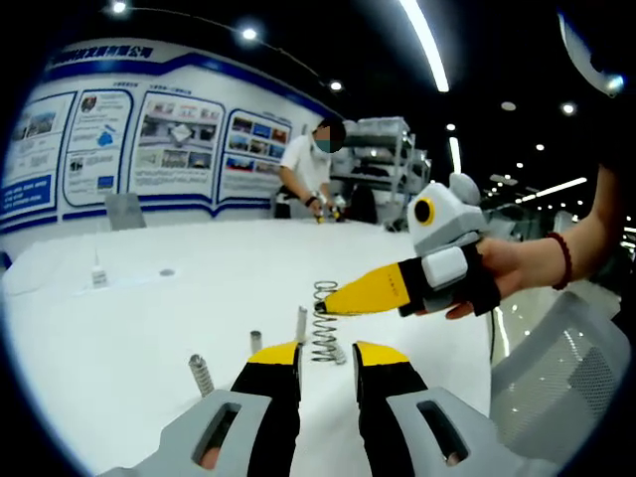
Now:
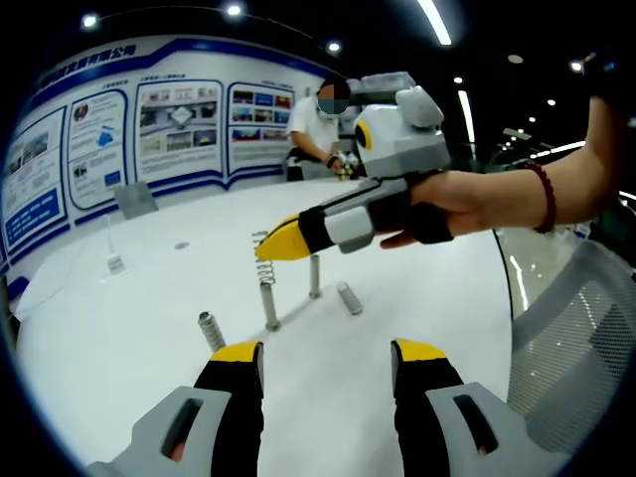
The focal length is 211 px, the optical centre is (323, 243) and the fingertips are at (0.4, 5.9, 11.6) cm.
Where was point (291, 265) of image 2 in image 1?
[277, 312]
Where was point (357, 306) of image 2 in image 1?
[340, 356]
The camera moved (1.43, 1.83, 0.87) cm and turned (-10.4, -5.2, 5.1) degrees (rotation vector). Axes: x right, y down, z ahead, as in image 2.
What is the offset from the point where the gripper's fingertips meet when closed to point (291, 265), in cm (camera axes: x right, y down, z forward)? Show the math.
In image 1: (277, 312)
Lens distortion: too large to triangulate
Depth by eye ≈ 34.8 cm
Right of the camera = (x − centre x) × depth / focal length = (291 − 323) × 34.8 / 211 = -5.3 cm
Down from the camera = (y − centre y) × depth / focal length = (265 − 243) × 34.8 / 211 = 3.6 cm
From the fingertips = (right, down, depth) − fingertips = (-5.3, 3.6, 34.8) − (0.4, 5.9, 11.6) = (-5.7, -2.3, 23.2) cm
Would the fingertips close on that exact spot? no
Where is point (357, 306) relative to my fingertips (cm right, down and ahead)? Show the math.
In image 1: (340, 356)
Lens distortion: small
With the camera's turn undone = (340, 356) rotated by (10.4, 5.2, -5.1) degrees = (365, 309)
Shift in x = 365 − 357 = 8 px, too small to triangulate
Depth by eye ≈ 24.3 cm
Right of the camera ≈ 4.0 cm
Down from the camera ≈ 7.5 cm
From the fingertips = (right, down, depth) − fingertips = (4.0, 7.5, 24.3) − (0.4, 5.9, 11.6) = (3.6, 1.6, 12.7) cm
Would the fingertips close on that exact spot? no
